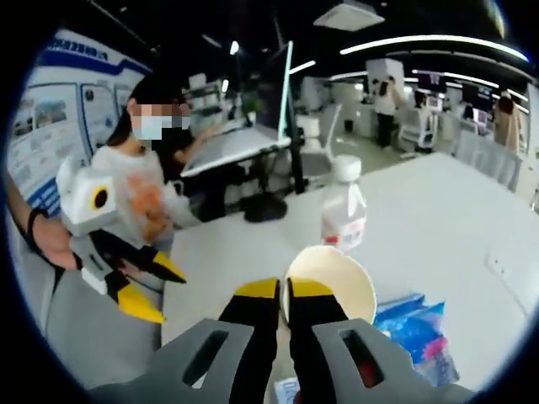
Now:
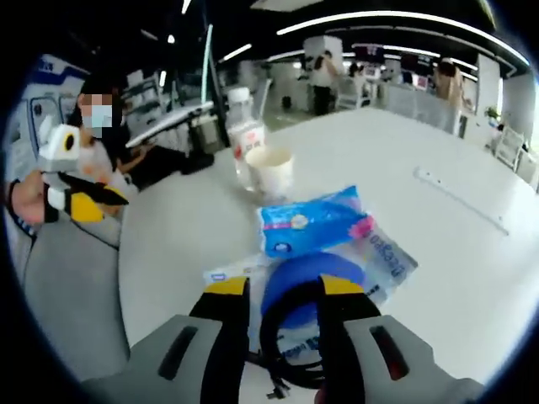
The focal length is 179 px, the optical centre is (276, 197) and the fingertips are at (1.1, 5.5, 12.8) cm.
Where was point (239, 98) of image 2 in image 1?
[348, 176]
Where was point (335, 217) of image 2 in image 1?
[415, 334]
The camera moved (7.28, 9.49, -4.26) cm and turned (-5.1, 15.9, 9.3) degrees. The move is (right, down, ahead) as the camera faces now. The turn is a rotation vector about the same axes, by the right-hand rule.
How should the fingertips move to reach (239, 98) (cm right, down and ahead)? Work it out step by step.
Same point in image 1: (348, 176)
Lens distortion: too large to triangulate
Estimated depth ≈ 22.3 cm
Right of the camera ≈ -5.3 cm
Down from the camera ≈ -14.2 cm
Offset = (right, down, depth) - fingertips = (-5.3, -14.2, 22.3) - (1.1, 5.5, 12.8) = (-6.4, -19.7, 9.5) cm
Between the fingers? no
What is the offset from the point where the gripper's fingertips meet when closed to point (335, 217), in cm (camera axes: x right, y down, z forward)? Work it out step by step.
Same point in image 1: (415, 334)
Lens distortion: too large to triangulate
Estimated depth ≈ 20.4 cm
Right of the camera ≈ 7.0 cm
Down from the camera ≈ 2.4 cm
Offset = (right, down, depth) - fingertips = (7.0, 2.4, 20.4) - (1.1, 5.5, 12.8) = (5.9, -3.1, 7.6) cm
Between the fingers? no
